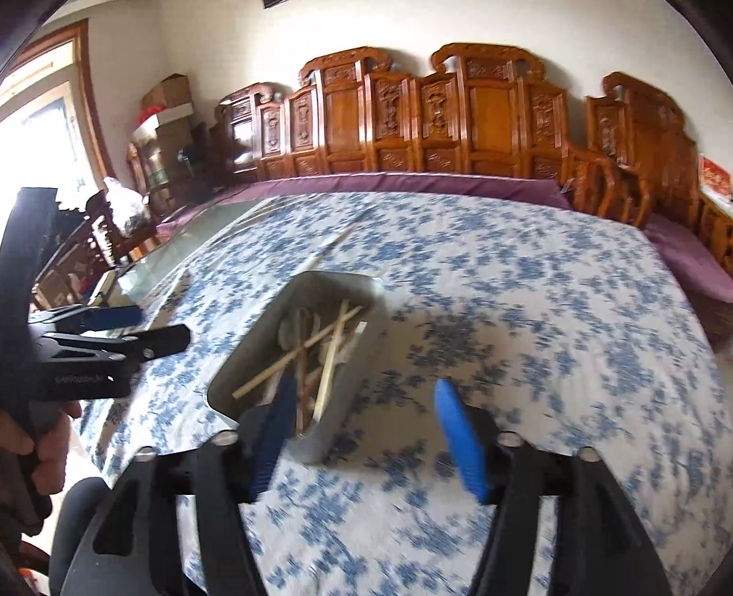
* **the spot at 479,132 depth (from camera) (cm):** 102.6
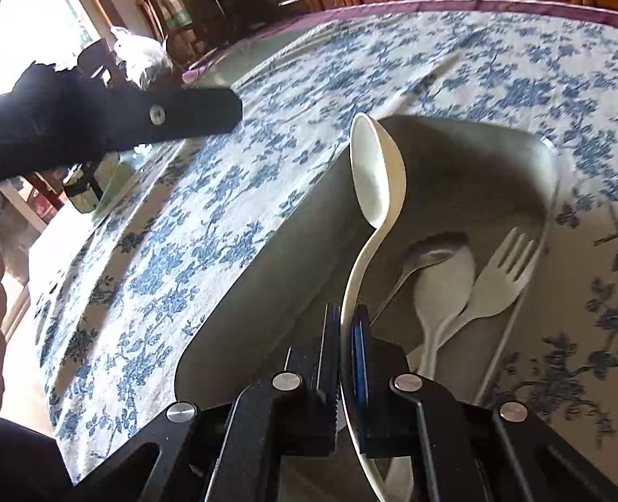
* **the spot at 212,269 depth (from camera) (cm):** 26.2
